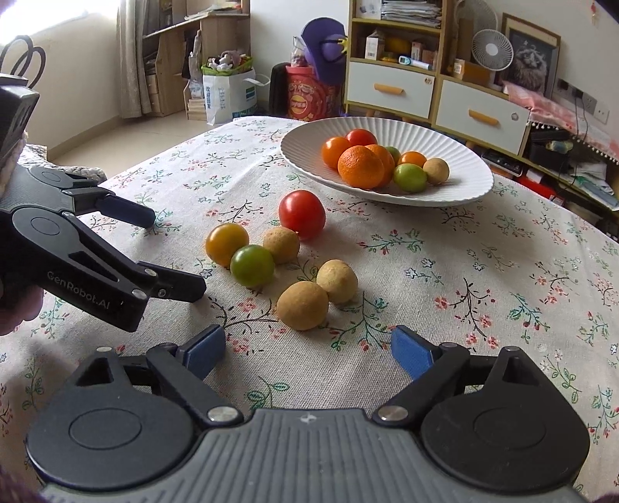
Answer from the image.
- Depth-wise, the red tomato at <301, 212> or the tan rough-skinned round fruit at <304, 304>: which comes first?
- The tan rough-skinned round fruit
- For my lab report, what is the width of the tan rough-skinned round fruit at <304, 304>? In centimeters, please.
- 2.7 cm
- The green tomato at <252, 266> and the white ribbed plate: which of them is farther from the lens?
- The white ribbed plate
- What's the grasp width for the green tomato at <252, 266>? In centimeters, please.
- 2.6 cm
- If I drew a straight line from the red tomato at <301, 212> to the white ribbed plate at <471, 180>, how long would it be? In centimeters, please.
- 16.4 cm
